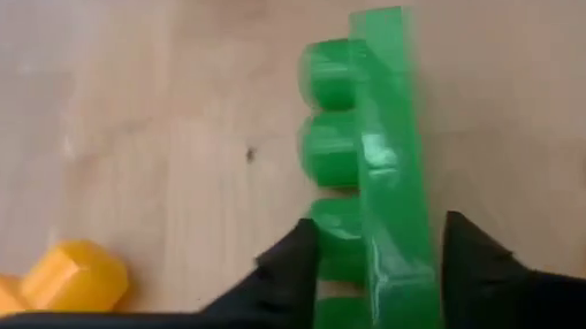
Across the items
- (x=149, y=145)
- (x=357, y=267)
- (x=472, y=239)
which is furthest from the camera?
(x=149, y=145)

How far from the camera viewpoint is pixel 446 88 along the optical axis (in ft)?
0.430

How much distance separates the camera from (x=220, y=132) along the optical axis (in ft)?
0.473

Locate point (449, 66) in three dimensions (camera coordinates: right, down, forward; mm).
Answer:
(57, -36, 134)

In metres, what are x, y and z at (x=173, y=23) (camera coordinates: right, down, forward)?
(-0.052, -0.062, 0.168)

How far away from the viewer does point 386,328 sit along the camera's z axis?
8.8 cm

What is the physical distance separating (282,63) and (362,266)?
0.285 feet

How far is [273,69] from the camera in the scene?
15.1 centimetres

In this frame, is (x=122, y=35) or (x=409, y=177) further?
(x=122, y=35)

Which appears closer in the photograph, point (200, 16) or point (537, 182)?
point (537, 182)

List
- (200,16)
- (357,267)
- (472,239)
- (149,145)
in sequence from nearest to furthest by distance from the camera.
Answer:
(472,239) → (357,267) → (149,145) → (200,16)

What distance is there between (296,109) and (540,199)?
88 mm

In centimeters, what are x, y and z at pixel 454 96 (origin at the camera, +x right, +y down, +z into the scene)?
(5.7, -2.4, 12.9)

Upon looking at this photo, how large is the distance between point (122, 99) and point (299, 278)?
0.386ft

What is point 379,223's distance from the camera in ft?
0.307

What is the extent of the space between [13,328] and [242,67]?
0.423 ft

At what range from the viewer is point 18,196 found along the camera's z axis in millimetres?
146

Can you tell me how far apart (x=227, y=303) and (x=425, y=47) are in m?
0.117

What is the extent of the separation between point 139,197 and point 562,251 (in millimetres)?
142

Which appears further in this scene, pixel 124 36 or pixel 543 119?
pixel 124 36

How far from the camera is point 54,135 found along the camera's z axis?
0.155 m

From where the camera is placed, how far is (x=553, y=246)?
10.7 centimetres

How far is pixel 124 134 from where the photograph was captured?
0.151 metres
